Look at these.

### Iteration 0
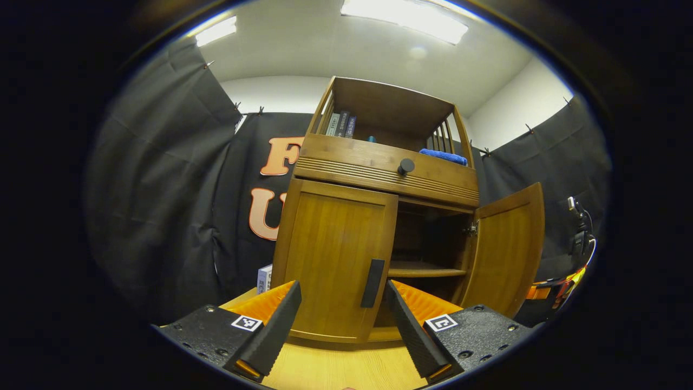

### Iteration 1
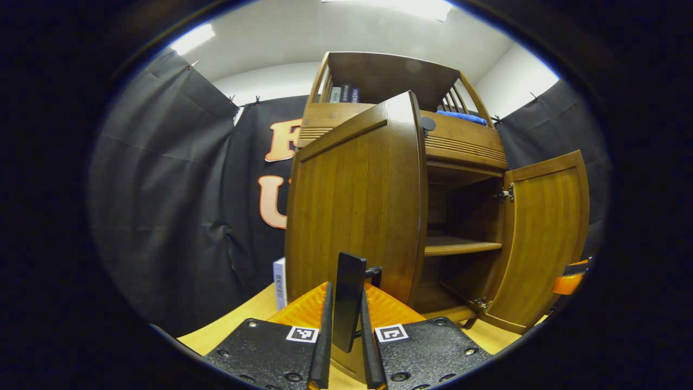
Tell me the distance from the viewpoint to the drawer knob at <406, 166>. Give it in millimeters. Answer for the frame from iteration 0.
415

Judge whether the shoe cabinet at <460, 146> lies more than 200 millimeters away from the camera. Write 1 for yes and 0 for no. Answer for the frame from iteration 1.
1

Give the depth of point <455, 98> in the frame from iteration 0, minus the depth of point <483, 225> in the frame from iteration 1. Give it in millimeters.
1116

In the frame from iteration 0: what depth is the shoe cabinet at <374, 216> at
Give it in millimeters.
416

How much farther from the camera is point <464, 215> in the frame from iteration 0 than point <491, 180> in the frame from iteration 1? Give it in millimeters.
100

